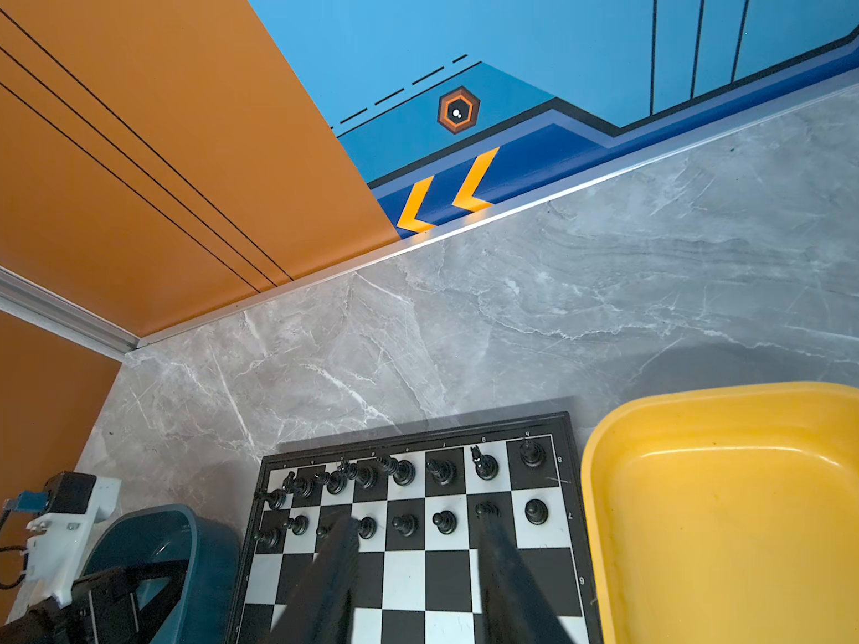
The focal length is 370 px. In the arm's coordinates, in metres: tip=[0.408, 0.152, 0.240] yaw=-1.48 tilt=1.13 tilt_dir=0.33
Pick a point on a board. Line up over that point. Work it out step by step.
Board: pixel (407, 580)
Where the gripper would land: (551, 572)
Error right in the picture: about -0.108 m
Error up in the picture: about -0.002 m
Picture right, in the arm's axes = (cos(yaw), sin(yaw)) = (cos(-1.48), sin(-1.48)) = (0.091, -0.996)
Picture up, in the arm's axes = (-sin(yaw), cos(yaw)) = (0.996, 0.091)
Move = error right * picture right + error up * picture up = -0.108 * (0.091, -0.996) + (-0.002) * (0.996, 0.091) = (-0.012, 0.107) m
New position = tip + move = (0.408, 0.152) + (-0.012, 0.107) = (0.396, 0.259) m
Distance to move = sqrt((-0.012)^2 + 0.107^2) = 0.108 m
Already lined up (within 0.02 m)? 0.108 >= 0.02, so no
